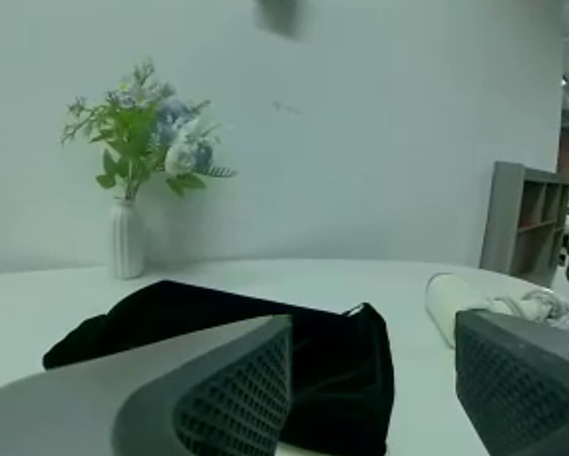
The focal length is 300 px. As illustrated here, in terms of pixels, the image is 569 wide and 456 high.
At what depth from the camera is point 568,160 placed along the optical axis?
344.6cm

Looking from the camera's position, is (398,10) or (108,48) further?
(398,10)

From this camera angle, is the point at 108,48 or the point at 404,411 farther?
the point at 108,48

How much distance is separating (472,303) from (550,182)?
4.418ft

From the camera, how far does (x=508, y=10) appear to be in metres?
0.86

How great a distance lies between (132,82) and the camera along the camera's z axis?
1.235 ft

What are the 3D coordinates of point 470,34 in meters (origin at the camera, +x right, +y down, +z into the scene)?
(0.637, -0.693, 0.792)

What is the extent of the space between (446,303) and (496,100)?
1.05 m

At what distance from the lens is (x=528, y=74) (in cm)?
102.5

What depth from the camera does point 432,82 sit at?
769 mm

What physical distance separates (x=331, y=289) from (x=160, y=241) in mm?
331

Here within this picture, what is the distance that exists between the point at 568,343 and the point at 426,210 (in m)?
0.92

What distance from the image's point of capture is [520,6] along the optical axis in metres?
0.89

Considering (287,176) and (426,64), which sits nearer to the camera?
(287,176)

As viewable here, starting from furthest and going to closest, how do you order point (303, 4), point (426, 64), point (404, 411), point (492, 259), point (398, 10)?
1. point (492, 259)
2. point (426, 64)
3. point (398, 10)
4. point (303, 4)
5. point (404, 411)

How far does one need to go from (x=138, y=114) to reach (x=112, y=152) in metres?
0.12

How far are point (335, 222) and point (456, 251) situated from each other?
1.947ft

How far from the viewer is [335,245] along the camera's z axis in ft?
2.50

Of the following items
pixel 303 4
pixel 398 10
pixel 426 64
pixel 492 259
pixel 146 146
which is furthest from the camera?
pixel 492 259

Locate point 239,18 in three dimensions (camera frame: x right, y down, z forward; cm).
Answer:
(-11.1, -40.2, 52.3)

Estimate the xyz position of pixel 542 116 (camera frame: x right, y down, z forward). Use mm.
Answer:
(1396, -588, 1174)

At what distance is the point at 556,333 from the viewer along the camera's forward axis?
0.06m

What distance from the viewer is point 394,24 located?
661mm
